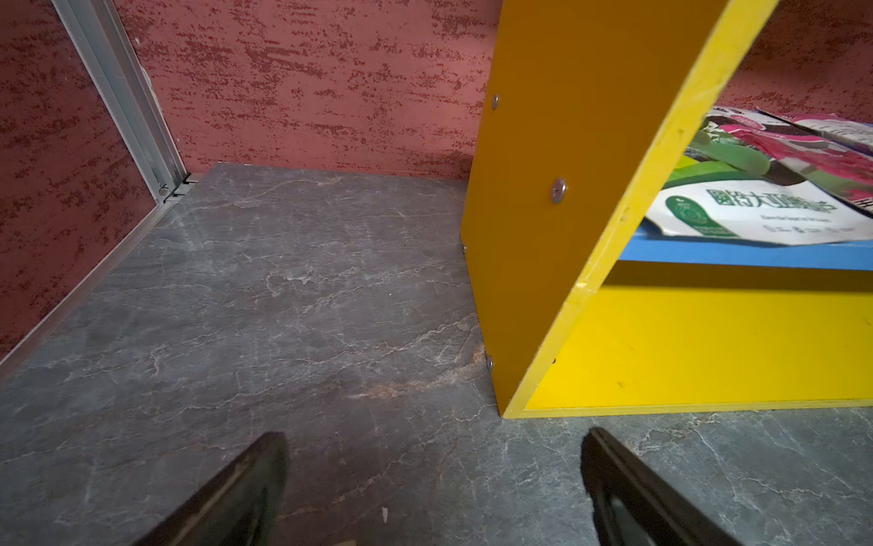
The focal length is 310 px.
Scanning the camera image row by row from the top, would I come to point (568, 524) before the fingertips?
no

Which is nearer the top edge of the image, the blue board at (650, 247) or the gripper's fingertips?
the blue board at (650, 247)

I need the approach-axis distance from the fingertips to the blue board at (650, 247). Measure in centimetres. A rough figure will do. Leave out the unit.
4

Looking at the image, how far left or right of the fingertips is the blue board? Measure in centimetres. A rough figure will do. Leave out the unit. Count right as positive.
+8

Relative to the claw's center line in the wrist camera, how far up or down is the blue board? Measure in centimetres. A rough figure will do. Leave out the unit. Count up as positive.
+4

